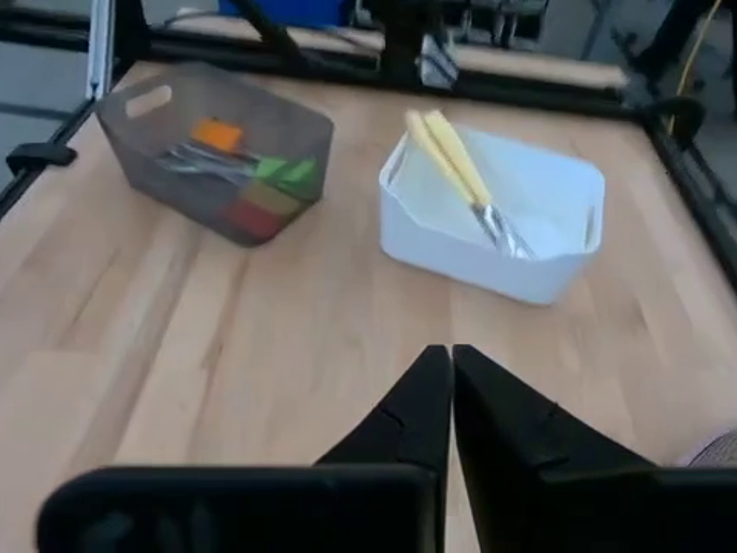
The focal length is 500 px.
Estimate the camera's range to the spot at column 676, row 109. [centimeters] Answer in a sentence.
Seen from the camera, the spot at column 676, row 109 lies at a depth of 67.2 cm.
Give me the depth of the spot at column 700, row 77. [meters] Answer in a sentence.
From the lens, the spot at column 700, row 77 is about 2.644 m away.
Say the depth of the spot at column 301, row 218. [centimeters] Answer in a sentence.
The spot at column 301, row 218 sits 50.9 cm from the camera.
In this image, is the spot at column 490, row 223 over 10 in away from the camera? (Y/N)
Y
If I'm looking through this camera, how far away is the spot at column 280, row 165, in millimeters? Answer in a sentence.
Relative to the camera, the spot at column 280, row 165 sits at a depth of 452 mm.
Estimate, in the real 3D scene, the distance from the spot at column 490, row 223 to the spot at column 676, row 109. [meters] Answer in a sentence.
distance from the spot at column 490, row 223 to the spot at column 676, row 109 is roughly 0.424 m
